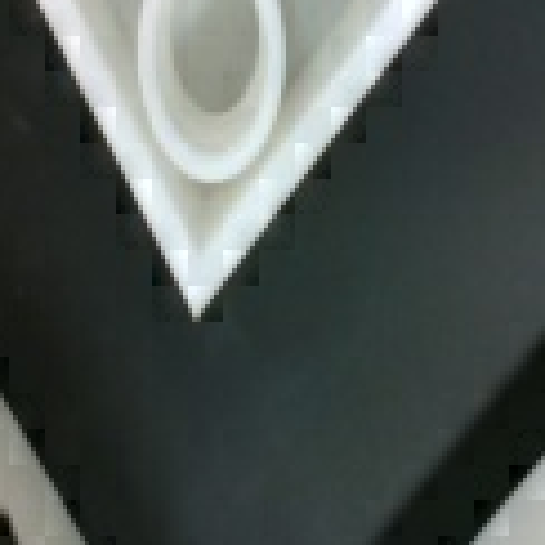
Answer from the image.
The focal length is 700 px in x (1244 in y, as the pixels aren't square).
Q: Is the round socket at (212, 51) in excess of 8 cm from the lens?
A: yes
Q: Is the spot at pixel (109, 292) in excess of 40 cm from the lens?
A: no
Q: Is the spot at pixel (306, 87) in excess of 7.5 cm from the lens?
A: yes
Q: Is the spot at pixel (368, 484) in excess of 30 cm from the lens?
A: no
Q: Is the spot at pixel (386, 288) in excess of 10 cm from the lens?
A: yes
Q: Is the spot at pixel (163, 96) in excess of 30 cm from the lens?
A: no
